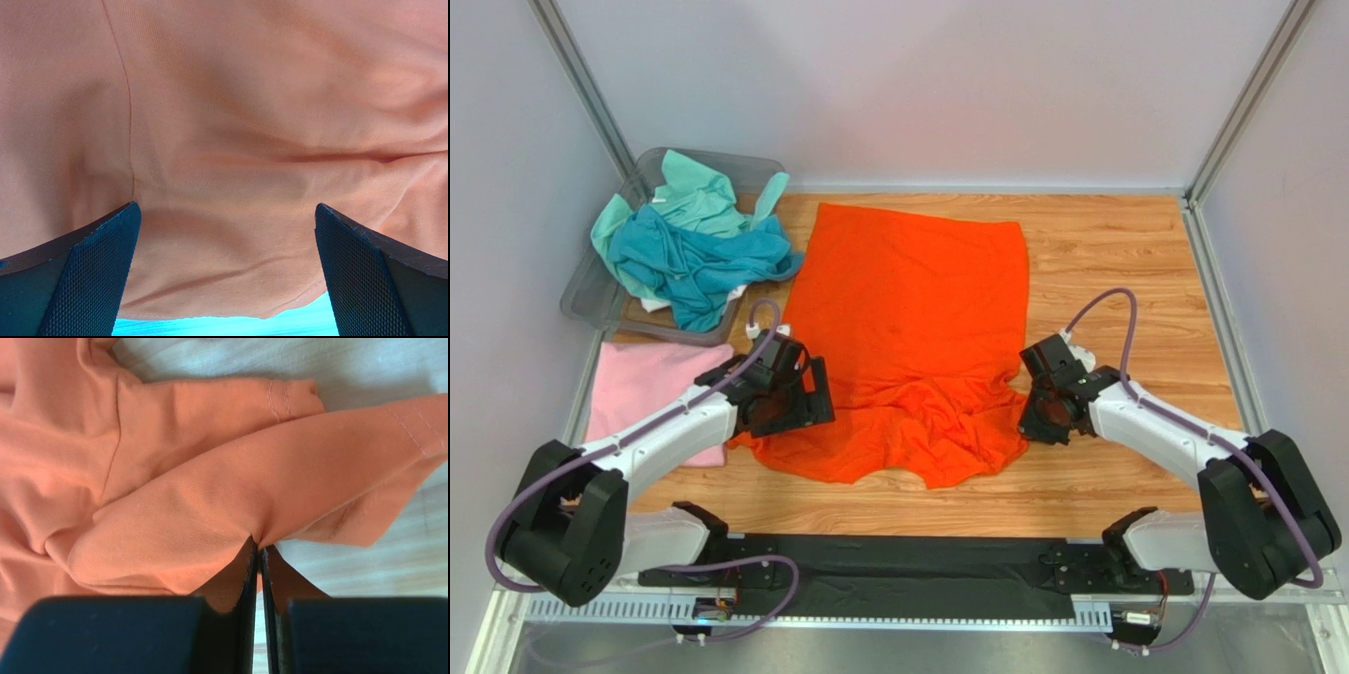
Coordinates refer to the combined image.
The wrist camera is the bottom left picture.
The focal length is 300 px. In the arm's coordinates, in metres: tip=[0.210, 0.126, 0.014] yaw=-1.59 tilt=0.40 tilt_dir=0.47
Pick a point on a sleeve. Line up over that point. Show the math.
Sleeve: pixel (360, 443)
Going straight down, the gripper lands at: (261, 539)
Offset right in the picture ~ 0.039 m
Offset up in the picture ~ 0.054 m
Picture right, in the arm's axes = (cos(yaw), sin(yaw)) = (cos(-1.59), sin(-1.59)) = (-0.019, -1.000)
Picture up, in the arm's axes = (-sin(yaw), cos(yaw)) = (1.000, -0.019)
Move = offset right * picture right + offset up * picture up = 0.039 * (-0.019, -1.000) + 0.054 * (1.000, -0.019) = (0.053, -0.040) m
New position = tip + move = (0.210, 0.126) + (0.053, -0.040) = (0.263, 0.086) m
Distance to move = sqrt(0.053**2 + (-0.040)**2) = 0.066 m
Lined up already (within 0.02 m)? 0.066 >= 0.02, so no
